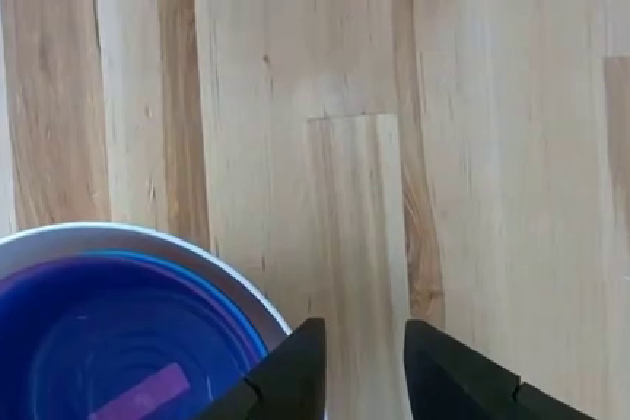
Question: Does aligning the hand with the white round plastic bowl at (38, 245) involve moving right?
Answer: No.

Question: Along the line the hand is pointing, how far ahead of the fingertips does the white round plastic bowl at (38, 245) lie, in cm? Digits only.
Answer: 5.6

